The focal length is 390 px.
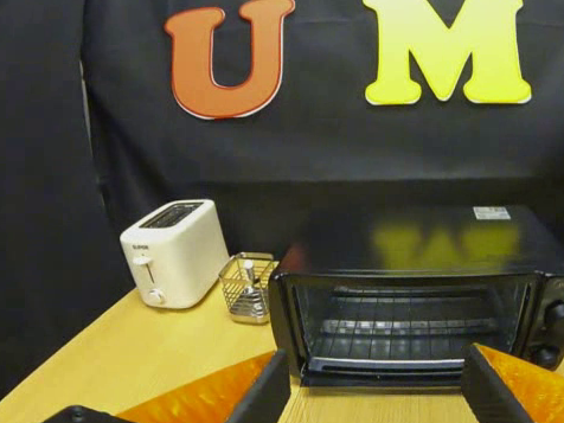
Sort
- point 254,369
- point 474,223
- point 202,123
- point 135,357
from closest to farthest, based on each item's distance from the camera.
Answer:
1. point 254,369
2. point 474,223
3. point 135,357
4. point 202,123

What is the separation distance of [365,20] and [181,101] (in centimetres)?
42.5

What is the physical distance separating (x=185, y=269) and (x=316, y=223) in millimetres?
262

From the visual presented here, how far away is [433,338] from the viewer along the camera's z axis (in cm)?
40.7

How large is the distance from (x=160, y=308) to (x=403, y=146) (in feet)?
1.817

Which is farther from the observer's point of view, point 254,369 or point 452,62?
point 452,62

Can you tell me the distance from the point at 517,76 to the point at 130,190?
2.996 feet

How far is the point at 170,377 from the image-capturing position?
450mm

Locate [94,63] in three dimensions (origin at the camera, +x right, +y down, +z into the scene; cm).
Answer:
(-50.1, -40.0, 80.6)

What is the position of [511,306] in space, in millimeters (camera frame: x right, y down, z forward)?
(242, 123, 345)

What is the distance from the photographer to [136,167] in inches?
34.51

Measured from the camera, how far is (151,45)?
2.483 ft

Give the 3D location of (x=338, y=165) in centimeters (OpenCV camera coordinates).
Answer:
(10.6, -10.1, 71.5)

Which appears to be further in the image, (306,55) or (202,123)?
(202,123)

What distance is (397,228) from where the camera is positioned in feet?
1.362

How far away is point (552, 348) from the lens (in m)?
0.295

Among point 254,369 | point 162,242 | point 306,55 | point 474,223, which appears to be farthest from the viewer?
point 306,55

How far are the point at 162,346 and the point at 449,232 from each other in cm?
44.0

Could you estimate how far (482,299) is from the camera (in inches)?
17.53

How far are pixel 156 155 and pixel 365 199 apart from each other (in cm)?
48.0

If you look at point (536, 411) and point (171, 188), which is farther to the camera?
point (171, 188)

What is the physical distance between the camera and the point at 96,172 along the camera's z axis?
901mm

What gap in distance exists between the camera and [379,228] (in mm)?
423
